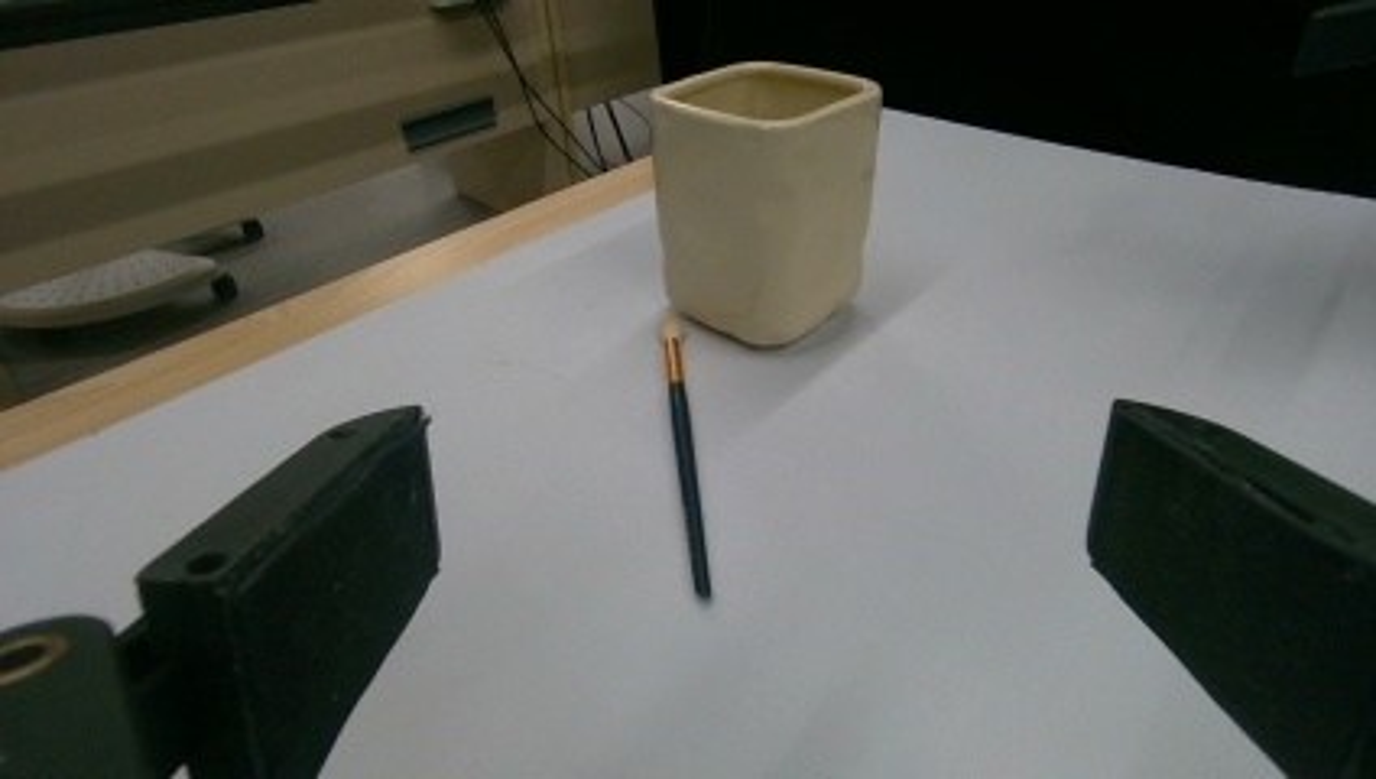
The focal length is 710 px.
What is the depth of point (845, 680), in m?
0.20
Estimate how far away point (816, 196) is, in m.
0.29
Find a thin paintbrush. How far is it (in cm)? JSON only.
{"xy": [670, 332], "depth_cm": 34.2}
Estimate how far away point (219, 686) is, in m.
0.06
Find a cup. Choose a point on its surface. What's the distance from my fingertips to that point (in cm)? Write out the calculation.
Where the fingertips would meet: pixel (749, 436), depth ~ 11.4 cm
Cup: pixel (767, 124), depth ~ 26.5 cm
Ahead = object depth - fingertip depth = 26.5 - 11.4 = 15.1 cm
Right of the fingertips ~ 2.0 cm
Down from the fingertips ~ -10.7 cm
Distance = sqrt(ahead**2 + right**2 + down**2) = sqrt(15.1**2 + 2.0**2 + (-10.7)**2) = 18.6 cm
